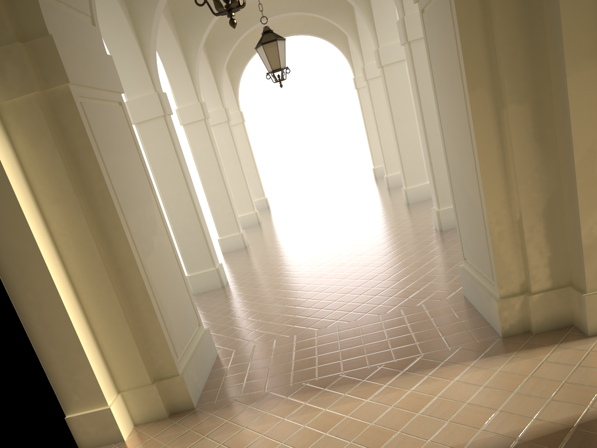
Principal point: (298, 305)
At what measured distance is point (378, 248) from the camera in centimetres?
1038

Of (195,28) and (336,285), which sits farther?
(195,28)

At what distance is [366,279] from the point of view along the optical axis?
8.70 metres

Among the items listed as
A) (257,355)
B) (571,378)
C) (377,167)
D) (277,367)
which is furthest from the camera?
(377,167)

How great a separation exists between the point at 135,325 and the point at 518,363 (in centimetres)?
398

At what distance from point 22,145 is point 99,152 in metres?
0.69

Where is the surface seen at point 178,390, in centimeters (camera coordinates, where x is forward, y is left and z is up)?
(580, 137, -97)

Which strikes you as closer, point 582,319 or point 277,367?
point 582,319

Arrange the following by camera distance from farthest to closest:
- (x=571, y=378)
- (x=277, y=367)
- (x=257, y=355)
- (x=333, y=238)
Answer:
1. (x=333, y=238)
2. (x=257, y=355)
3. (x=277, y=367)
4. (x=571, y=378)

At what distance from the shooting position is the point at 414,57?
9.34 metres

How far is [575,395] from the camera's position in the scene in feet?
13.8

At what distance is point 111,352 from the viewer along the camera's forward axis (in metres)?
5.61

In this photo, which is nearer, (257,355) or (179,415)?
(179,415)

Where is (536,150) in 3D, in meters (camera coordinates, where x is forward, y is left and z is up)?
(4.80, -2.24, 1.45)

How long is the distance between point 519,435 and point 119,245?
416 cm

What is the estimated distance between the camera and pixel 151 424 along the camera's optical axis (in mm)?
5784

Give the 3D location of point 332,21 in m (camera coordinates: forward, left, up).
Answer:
(16.11, -1.08, 8.94)

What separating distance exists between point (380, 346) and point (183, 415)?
242 cm

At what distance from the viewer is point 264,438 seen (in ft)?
16.0

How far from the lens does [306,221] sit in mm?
15788

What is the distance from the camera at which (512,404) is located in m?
4.33

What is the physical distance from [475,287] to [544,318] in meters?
0.99

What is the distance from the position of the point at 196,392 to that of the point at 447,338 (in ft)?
9.79
